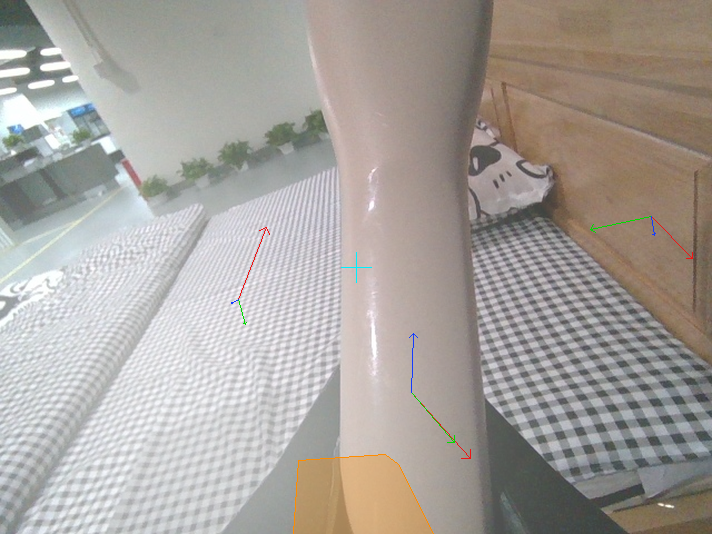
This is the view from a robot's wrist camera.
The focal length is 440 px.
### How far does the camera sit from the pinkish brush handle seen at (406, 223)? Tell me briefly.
Depth: 3.0 in.

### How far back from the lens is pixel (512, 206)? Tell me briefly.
Somewhere near 36.9 in.

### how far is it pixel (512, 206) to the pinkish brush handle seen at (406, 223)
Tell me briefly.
Roughly 36.6 in in a straight line.

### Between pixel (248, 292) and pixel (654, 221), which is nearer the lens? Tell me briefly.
Should be pixel (654, 221).

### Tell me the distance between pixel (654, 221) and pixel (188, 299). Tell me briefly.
approx 43.4 in

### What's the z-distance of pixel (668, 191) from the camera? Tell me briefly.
It's roughly 21.4 in from the lens.

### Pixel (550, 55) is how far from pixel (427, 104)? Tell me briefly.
About 30.7 in.

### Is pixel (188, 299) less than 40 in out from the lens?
No.

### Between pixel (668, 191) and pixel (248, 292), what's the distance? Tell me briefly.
Best guess: 35.8 in.

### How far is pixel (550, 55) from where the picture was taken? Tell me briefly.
Around 28.4 in.

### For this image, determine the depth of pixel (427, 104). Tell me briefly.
3.2 in.

